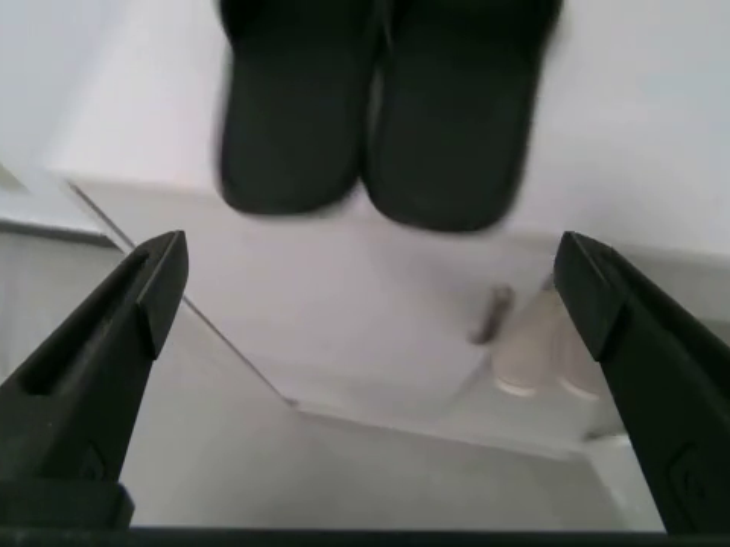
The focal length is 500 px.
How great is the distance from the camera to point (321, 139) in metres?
0.280

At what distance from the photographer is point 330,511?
876 mm

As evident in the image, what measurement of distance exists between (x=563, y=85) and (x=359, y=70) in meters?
0.123

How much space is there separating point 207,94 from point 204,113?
1.5cm

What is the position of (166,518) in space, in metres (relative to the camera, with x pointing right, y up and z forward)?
(-0.361, -0.446, 0.875)

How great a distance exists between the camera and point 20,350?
100.4 centimetres

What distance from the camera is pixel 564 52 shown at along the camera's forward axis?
1.016 feet

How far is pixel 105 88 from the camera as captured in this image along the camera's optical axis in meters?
0.316

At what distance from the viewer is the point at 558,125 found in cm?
29.1

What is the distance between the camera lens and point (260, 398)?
3.084 ft

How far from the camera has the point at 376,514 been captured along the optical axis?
872 mm

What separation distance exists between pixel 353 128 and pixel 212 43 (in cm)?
13.0

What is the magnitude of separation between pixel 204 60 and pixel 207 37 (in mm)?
20

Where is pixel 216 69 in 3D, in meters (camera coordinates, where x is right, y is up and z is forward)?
(-0.098, 0.135, 0.320)
